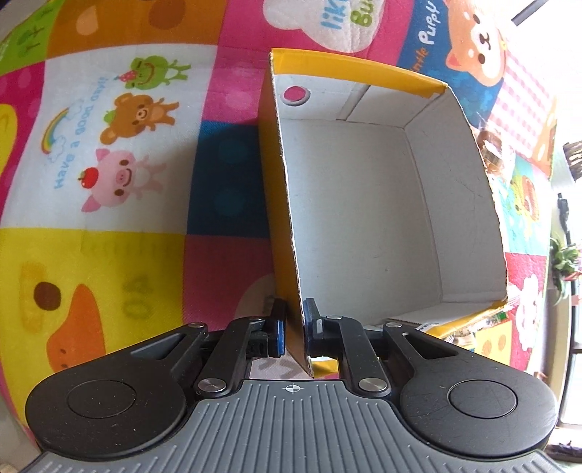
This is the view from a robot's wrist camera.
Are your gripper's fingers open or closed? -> Closed
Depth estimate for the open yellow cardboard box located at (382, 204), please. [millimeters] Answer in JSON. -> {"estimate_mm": 205}
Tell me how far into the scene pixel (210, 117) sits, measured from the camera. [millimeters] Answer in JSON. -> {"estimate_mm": 203}
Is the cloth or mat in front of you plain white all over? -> No
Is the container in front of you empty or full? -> Empty
